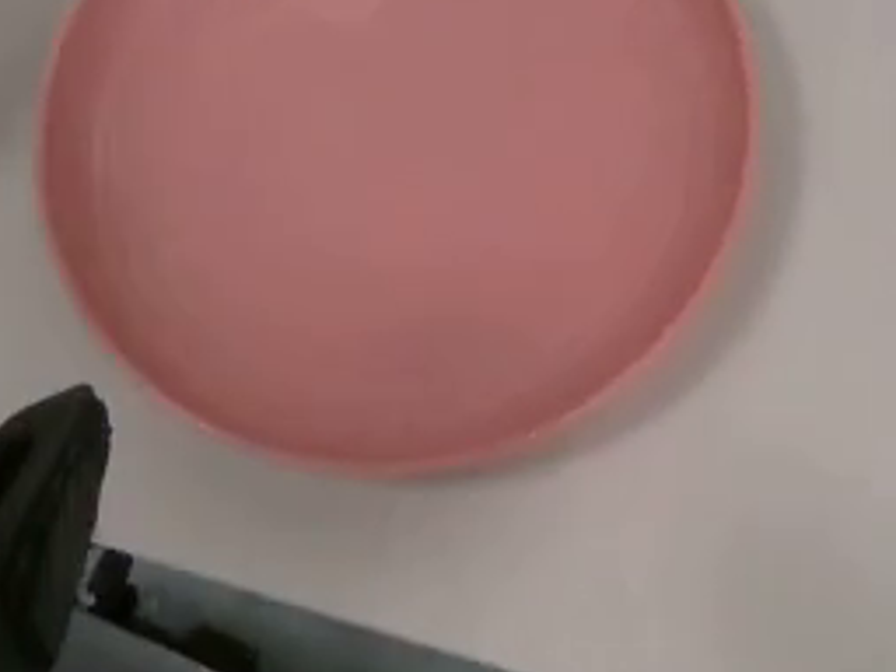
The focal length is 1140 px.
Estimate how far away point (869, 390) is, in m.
0.268
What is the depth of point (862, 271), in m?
0.272
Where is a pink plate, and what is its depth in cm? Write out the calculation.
Position in the image: (397, 169)
Opposite edges: (43, 148), (750, 148)
Size in the image = 750 − 43 = 707 px
True size ≈ 17.2 cm
Distance = focal length × true size / size in the image = 1140 × 17.2 / 707 = 27.7 cm
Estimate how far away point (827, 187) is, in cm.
27.6
